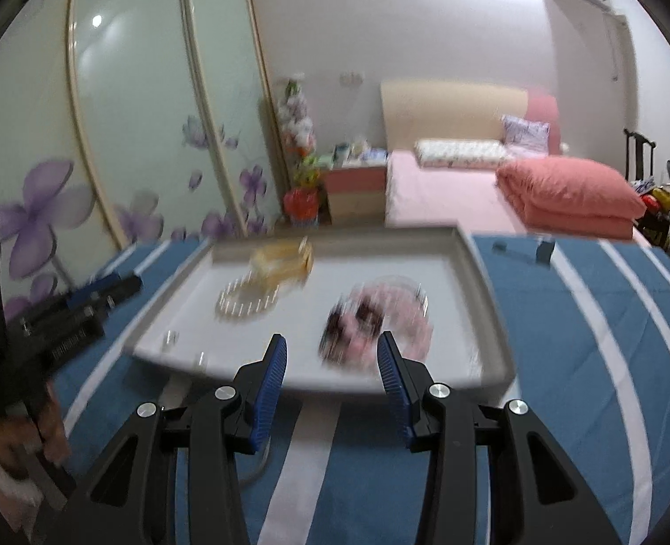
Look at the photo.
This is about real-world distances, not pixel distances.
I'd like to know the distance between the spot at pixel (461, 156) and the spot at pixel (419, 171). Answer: About 11.9 inches, straight-line.
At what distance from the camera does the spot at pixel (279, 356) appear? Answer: Maybe 4.2 inches.
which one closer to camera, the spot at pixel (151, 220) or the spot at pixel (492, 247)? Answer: The nearer one is the spot at pixel (492, 247).
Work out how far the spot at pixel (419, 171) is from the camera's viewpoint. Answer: It's about 58.5 inches away.
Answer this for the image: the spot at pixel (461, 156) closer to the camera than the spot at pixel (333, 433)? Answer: No.
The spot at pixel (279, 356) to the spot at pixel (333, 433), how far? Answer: Just about 3.6 inches.
